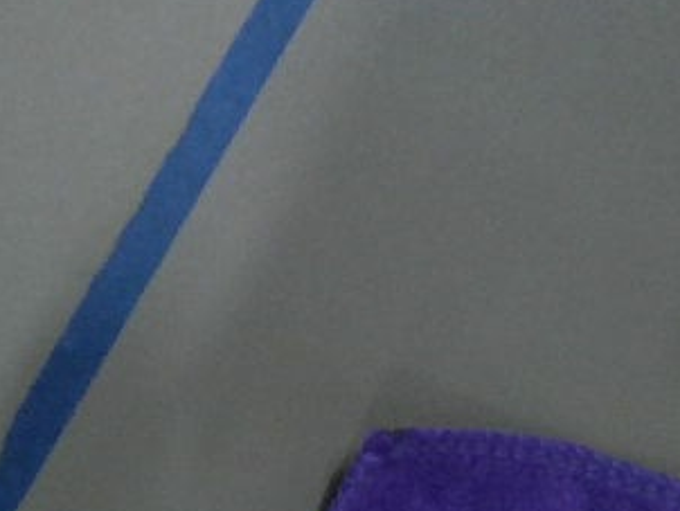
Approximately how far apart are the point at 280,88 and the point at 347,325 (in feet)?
0.17

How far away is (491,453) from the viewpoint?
0.22m

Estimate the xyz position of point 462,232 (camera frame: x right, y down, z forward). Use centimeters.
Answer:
(2.5, -0.5, 21.9)

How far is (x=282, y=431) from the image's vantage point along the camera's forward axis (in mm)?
213

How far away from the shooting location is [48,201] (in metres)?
0.20

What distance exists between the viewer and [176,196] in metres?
0.21

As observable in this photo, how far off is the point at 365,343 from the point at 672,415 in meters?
0.07

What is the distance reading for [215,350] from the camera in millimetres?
211

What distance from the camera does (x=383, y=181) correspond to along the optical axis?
0.709ft

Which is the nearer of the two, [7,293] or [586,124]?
[7,293]

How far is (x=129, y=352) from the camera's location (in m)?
0.21

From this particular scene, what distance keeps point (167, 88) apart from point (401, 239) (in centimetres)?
5.7

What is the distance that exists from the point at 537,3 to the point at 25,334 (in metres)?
0.13

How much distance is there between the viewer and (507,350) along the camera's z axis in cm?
22.1

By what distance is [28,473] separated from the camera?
0.671ft

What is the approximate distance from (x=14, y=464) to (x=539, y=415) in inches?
4.25

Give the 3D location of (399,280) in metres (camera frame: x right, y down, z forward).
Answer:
(0.012, 0.005, 0.217)

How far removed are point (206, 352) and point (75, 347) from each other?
0.086 ft

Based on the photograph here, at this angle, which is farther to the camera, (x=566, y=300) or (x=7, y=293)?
(x=566, y=300)

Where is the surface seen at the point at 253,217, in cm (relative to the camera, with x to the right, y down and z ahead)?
(-1.8, -0.8, 21.1)
